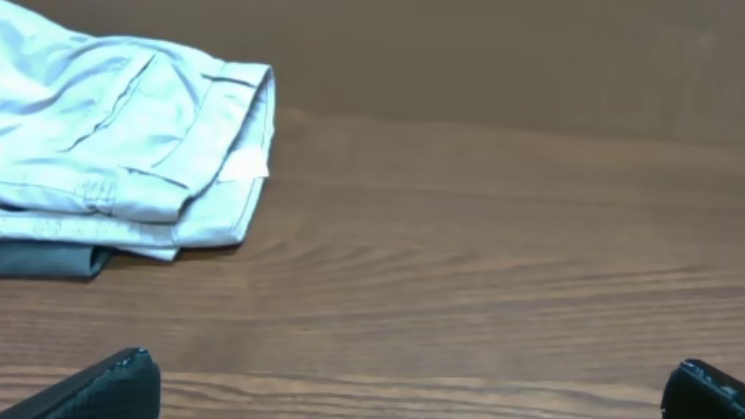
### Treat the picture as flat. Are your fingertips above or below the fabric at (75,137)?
Below.

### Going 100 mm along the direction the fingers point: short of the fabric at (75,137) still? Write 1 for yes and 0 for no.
1

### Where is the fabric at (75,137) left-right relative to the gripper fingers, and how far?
10 in left.

